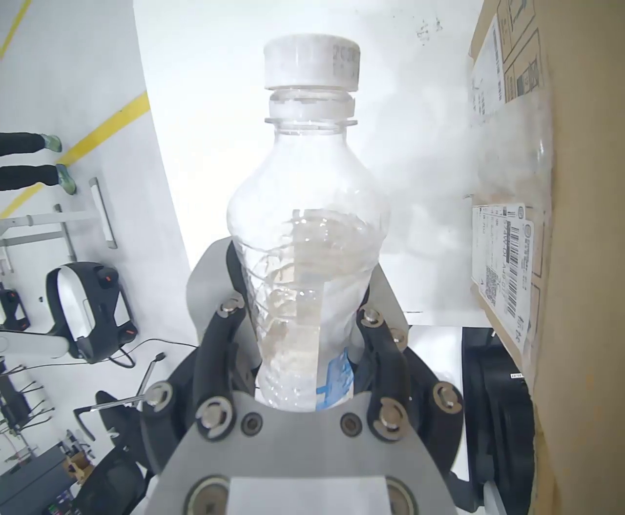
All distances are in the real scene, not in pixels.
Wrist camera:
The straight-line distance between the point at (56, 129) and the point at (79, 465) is four hundred ninety-six centimetres.
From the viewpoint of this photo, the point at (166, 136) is thirty-seven centimetres away.
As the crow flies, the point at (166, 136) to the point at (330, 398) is forty-four centimetres.
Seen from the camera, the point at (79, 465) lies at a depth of three hundred twenty-eight centimetres.
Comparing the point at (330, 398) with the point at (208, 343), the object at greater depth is the point at (330, 398).
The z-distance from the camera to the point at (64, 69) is one hundred thirty-four centimetres.
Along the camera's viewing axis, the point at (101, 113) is one hundred twenty-nine centimetres out.
